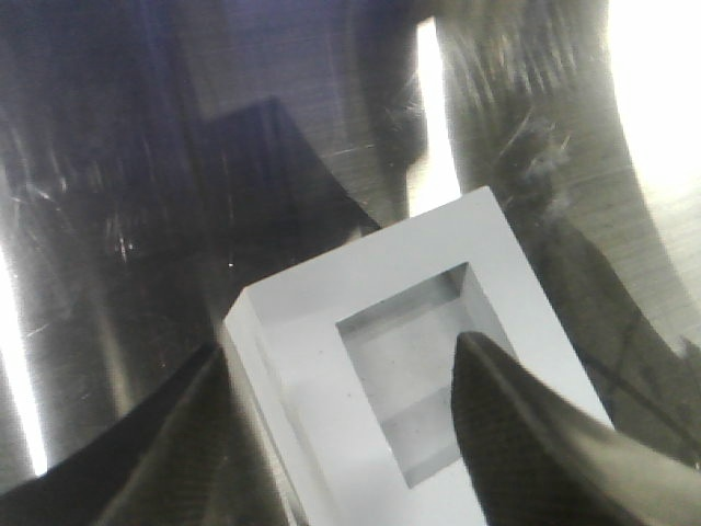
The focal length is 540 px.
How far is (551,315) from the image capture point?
0.180m

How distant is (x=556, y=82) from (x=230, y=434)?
255mm

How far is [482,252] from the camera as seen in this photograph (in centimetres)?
18.1

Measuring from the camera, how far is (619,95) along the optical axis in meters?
0.318

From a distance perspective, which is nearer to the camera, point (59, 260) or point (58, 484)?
point (58, 484)

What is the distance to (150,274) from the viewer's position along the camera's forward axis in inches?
8.85

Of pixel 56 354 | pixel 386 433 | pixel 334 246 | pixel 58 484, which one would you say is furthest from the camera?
pixel 334 246

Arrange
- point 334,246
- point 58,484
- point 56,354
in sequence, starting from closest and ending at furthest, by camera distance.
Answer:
point 58,484 < point 56,354 < point 334,246

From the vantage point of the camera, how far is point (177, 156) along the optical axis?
0.242 meters

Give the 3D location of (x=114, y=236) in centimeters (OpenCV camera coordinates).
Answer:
(-9.3, -0.2, 22.6)

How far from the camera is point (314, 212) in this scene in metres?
0.248

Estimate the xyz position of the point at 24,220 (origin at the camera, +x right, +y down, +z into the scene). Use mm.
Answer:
(-126, -8, 218)

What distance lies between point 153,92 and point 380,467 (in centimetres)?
18.8

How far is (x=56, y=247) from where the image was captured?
219 mm

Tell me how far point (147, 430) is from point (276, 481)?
0.148 m

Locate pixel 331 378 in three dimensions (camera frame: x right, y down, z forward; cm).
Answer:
(-0.2, 4.1, 15.9)

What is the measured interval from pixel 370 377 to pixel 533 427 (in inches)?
3.77

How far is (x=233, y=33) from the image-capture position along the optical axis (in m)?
0.265

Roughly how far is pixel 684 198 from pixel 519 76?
4.72 inches

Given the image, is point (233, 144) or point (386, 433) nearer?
point (386, 433)

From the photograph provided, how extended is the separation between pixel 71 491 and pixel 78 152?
19.6cm

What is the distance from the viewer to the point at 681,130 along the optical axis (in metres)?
0.328
